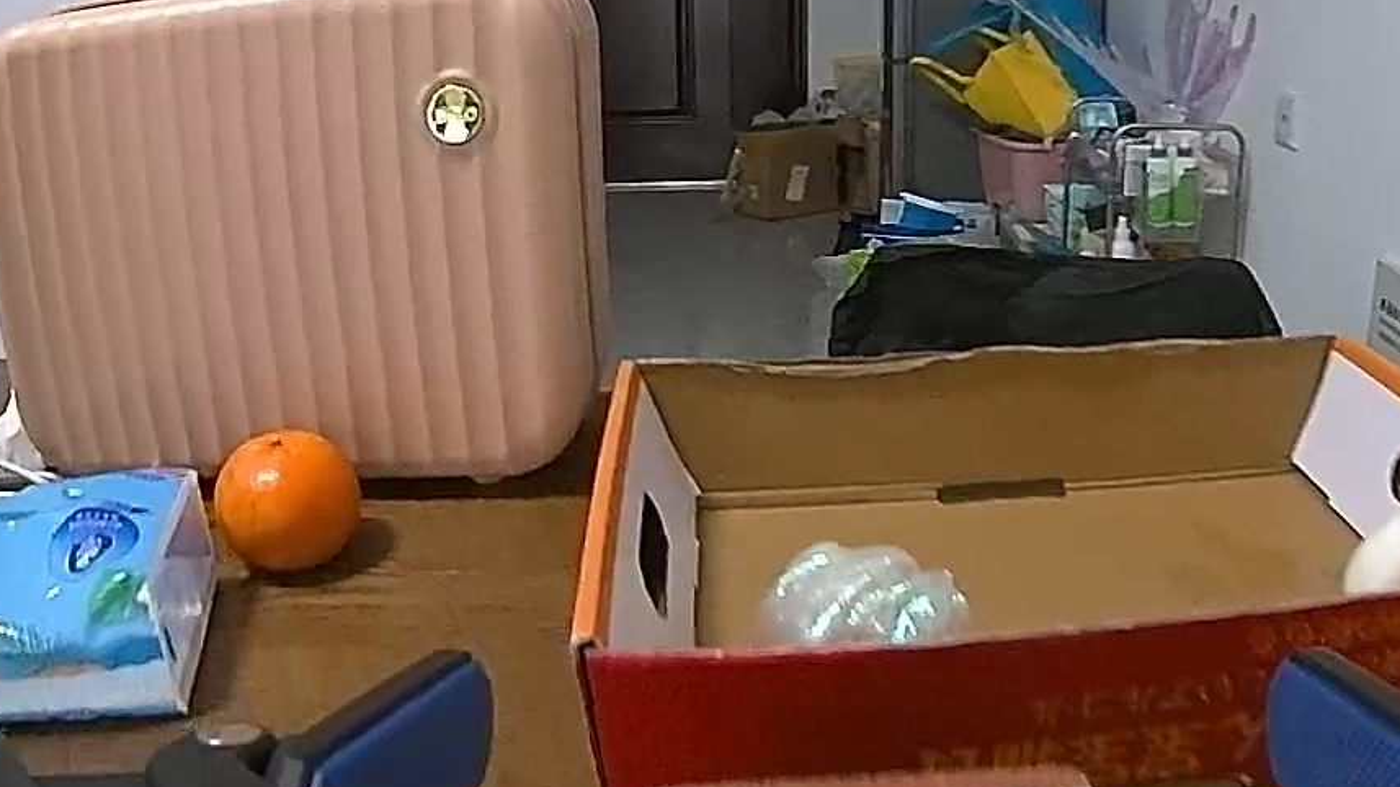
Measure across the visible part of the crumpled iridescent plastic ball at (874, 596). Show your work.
True size ~ 6.2 cm
Edge pixels: (763, 596), (964, 596)
Apparent size = 964 - 763 = 201 px
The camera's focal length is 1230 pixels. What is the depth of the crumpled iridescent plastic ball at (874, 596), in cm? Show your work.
Depth = focal length * true size / apparent size = 1230 * 6.2 / 201 = 37.9 cm
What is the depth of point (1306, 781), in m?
0.13
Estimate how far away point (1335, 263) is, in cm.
171.3
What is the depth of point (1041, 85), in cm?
260.2
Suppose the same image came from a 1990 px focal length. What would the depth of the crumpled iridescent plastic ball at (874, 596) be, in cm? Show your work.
Depth = focal length * true size / apparent size = 1990 * 6.2 / 201 = 61.4 cm
